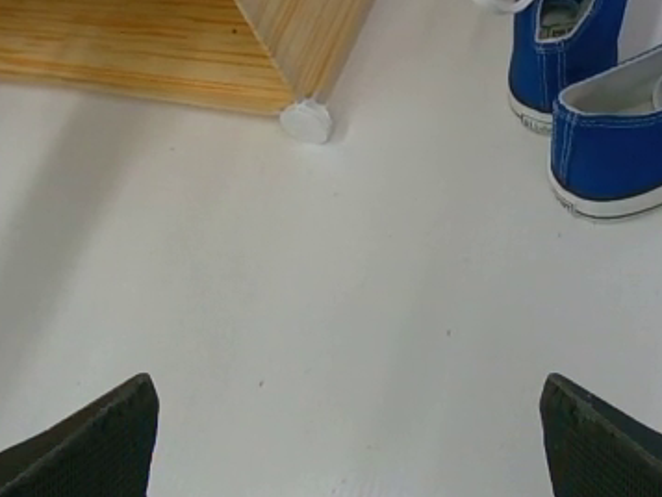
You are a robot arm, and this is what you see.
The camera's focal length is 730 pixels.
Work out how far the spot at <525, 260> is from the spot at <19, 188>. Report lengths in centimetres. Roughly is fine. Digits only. 42
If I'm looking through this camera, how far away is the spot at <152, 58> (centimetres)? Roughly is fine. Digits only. 60
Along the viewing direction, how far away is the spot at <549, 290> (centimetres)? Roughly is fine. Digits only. 41
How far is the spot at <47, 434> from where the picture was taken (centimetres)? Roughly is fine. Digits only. 11
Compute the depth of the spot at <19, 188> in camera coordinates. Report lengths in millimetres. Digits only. 608
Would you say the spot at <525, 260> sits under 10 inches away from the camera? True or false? false
